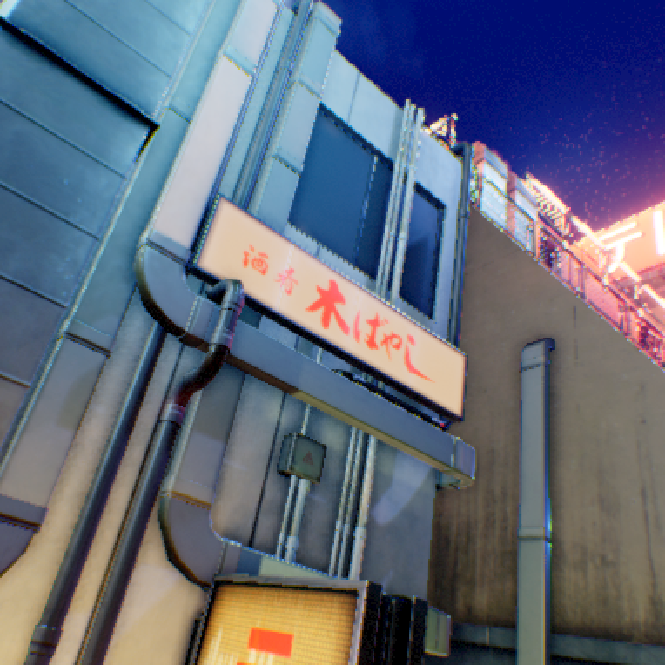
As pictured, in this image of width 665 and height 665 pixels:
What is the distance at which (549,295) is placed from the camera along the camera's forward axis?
7640mm

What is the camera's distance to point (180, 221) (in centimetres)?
379

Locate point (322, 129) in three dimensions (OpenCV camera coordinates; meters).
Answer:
(-0.13, -2.06, 5.84)

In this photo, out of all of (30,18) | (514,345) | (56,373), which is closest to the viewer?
(56,373)

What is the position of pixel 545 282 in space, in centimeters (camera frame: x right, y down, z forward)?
(282, -64, 779)

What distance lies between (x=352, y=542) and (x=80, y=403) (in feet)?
7.84

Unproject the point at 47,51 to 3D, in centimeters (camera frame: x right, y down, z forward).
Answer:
(-177, -173, 340)

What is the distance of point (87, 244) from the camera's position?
322 cm

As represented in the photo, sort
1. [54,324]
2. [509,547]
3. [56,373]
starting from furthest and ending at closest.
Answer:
[509,547]
[56,373]
[54,324]

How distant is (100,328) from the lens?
3.43 meters

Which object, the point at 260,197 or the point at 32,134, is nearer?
the point at 32,134

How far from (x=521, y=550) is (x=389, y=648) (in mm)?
4097

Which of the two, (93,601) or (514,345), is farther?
(514,345)

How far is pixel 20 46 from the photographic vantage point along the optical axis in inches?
131

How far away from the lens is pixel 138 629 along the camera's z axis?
3.15 m

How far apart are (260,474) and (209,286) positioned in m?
1.43

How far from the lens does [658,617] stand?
496 centimetres

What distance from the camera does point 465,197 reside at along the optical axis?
676cm

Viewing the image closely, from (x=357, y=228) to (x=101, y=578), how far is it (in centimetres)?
393

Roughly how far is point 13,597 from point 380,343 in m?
3.23

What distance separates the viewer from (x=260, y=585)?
2.89 metres

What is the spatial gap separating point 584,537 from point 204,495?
4203 mm
